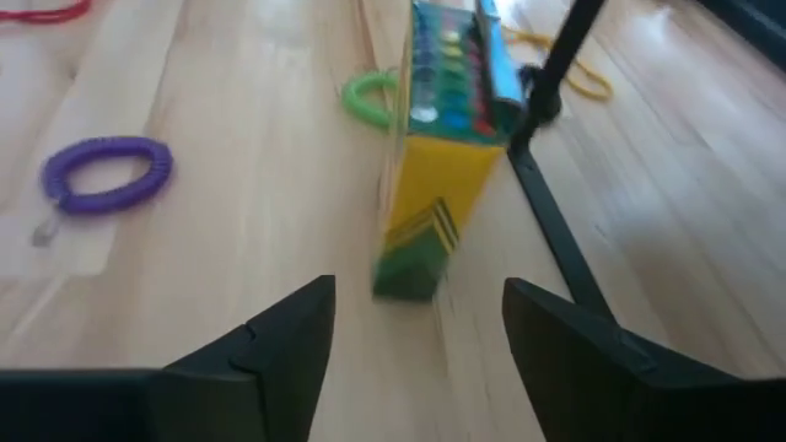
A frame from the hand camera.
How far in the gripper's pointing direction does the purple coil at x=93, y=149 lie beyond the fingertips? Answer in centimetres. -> 10.0 cm
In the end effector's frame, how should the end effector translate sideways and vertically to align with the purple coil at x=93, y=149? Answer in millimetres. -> left 158 mm and up 22 mm
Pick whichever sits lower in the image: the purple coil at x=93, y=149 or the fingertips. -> the fingertips
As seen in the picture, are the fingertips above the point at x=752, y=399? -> yes
